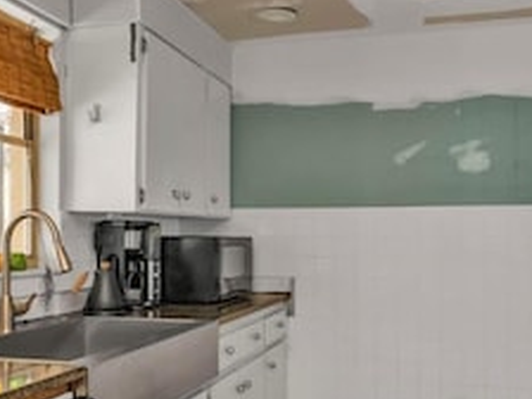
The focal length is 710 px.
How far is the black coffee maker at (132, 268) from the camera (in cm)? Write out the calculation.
Endpoints: (132, 219), (132, 305)
Actual size ≈ 37.1 cm
Size in pixels = 305 − 219 = 86 px
Distance from the camera = focal length × actual size / size in pixels = 710 × 37.1 / 86 = 306.3 cm
